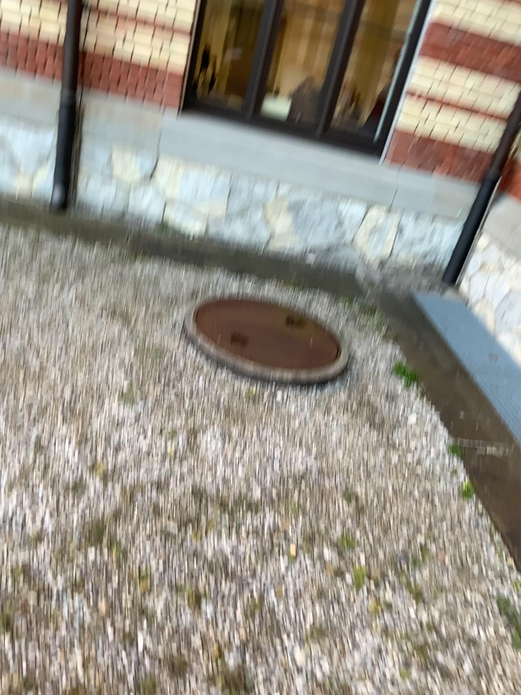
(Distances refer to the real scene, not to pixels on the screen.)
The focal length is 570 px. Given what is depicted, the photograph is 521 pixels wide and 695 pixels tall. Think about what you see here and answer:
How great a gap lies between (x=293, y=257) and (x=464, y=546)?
3.01 m

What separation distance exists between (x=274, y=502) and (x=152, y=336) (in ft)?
4.28

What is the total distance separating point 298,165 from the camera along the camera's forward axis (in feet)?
14.9

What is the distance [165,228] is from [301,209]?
111 centimetres

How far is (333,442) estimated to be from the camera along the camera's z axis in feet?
8.70

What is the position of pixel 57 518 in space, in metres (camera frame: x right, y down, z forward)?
(-0.68, 0.60, 1.91)

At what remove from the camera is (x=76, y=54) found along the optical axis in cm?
407

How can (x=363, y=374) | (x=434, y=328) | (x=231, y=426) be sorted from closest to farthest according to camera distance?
(x=231, y=426) < (x=363, y=374) < (x=434, y=328)

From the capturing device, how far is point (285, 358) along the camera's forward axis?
312 cm

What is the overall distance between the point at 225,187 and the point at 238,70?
3.04ft

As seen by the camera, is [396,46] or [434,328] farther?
[396,46]

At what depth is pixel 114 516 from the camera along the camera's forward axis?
6.48 feet

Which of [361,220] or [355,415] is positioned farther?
[361,220]

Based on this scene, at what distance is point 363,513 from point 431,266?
3116 mm

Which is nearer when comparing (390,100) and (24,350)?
(24,350)

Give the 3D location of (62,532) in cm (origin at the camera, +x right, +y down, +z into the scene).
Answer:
(-64, 63, 187)

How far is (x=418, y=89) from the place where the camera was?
174 inches

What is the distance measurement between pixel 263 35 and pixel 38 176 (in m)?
2.03

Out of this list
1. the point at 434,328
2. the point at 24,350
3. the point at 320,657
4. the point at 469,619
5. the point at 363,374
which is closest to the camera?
the point at 320,657

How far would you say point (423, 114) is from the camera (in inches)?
176

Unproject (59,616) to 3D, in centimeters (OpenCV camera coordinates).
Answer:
(-57, 78, 162)

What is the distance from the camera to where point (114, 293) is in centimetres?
354

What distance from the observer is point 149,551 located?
1880 mm
